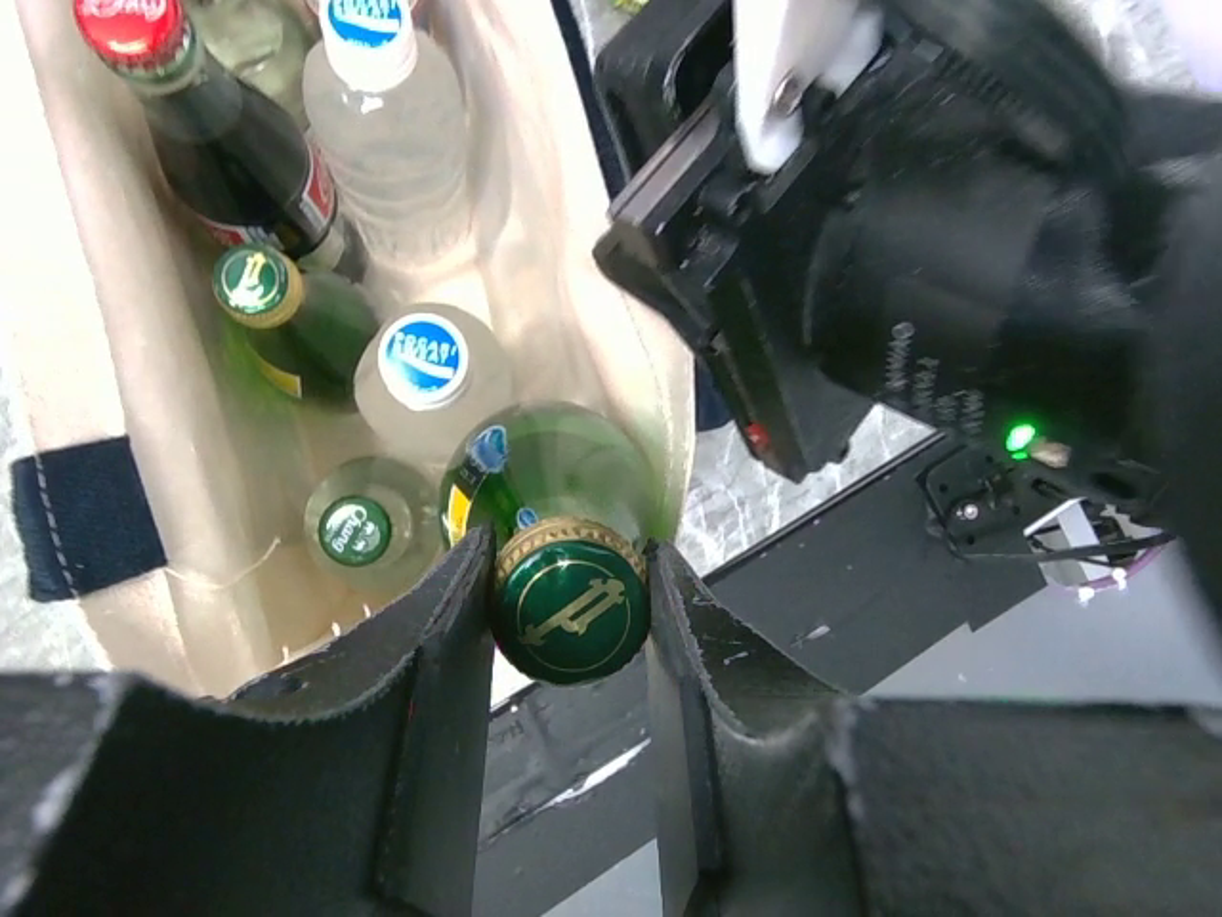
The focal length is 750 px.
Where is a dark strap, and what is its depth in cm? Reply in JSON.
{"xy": [86, 526], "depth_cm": 18.9}
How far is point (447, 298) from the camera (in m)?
0.451
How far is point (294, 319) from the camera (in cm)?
29.7
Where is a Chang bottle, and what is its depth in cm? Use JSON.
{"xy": [316, 367], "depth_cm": 33.1}
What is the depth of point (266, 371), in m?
0.329
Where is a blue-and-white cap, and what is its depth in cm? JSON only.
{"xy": [367, 33], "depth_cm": 24.9}
